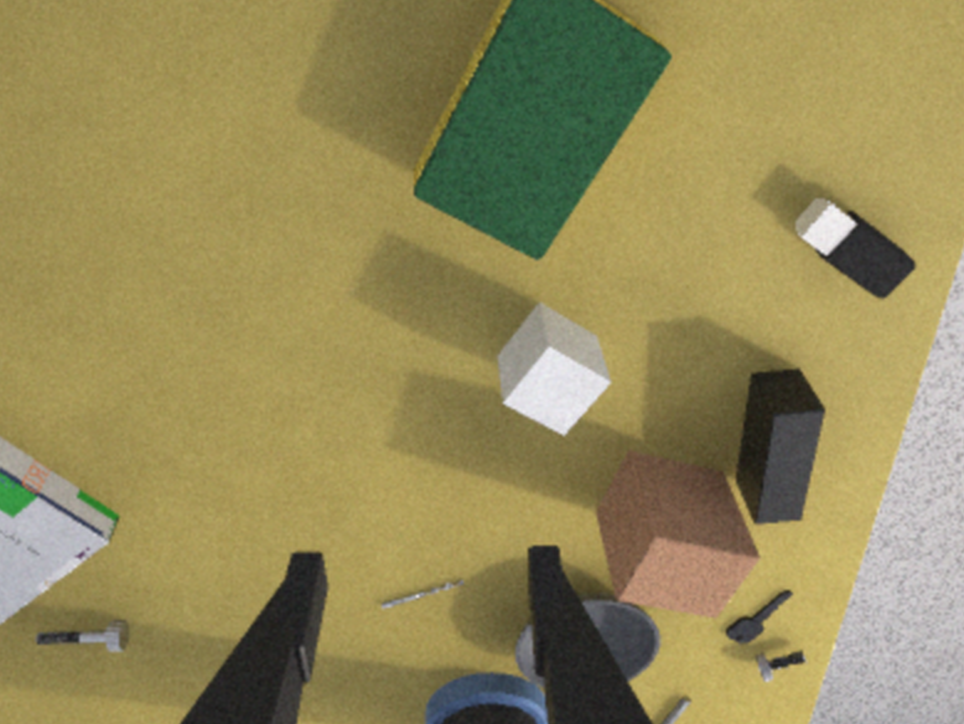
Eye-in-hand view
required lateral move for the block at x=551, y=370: Right.
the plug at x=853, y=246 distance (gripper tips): 320 mm.
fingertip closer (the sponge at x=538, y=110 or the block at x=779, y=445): The sponge.
